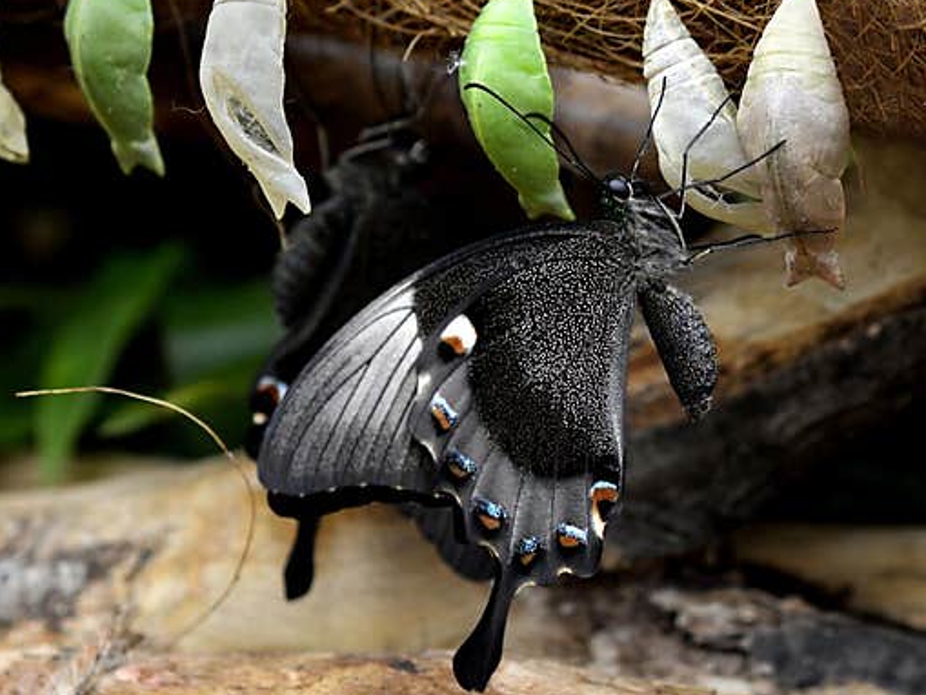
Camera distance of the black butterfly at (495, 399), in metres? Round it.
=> About 0.29 m
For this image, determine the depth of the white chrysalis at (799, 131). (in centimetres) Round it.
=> About 27 cm
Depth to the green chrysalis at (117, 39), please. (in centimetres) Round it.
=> About 29 cm
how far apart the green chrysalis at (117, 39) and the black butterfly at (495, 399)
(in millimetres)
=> About 68 mm
